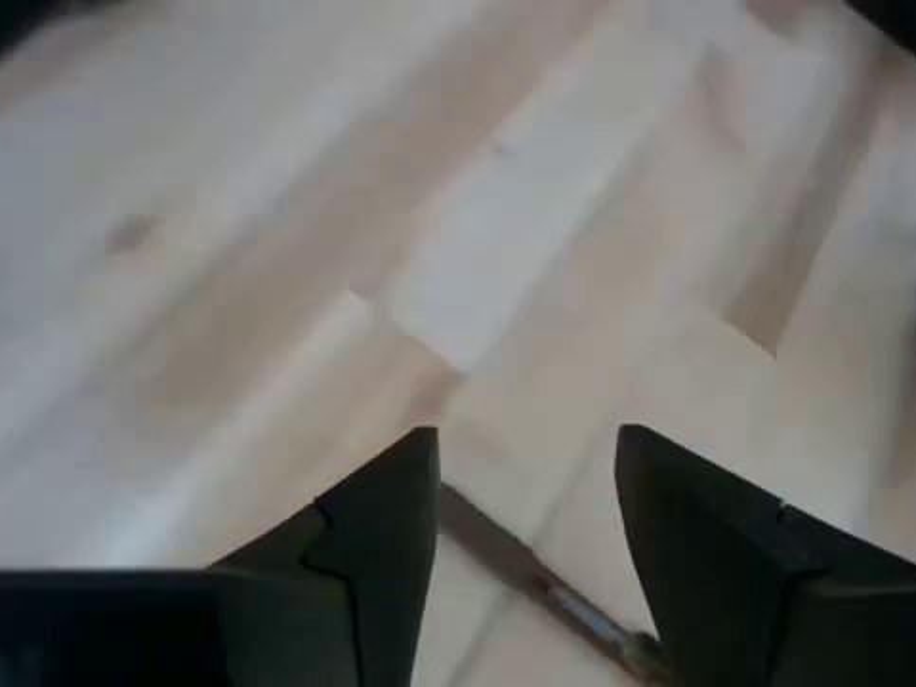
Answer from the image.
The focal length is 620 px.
(1) Report the distance the dark pen at <523, 567> lies ahead of the fingertips along the gripper's heading. Measure in millimetres. Leave out the unit.
Solution: 43
(2) Quick one: in the hand's frame, is the dark pen at <523, 567> up or down from the tool line, and how far? Measure in millimetres.
Solution: 59 down
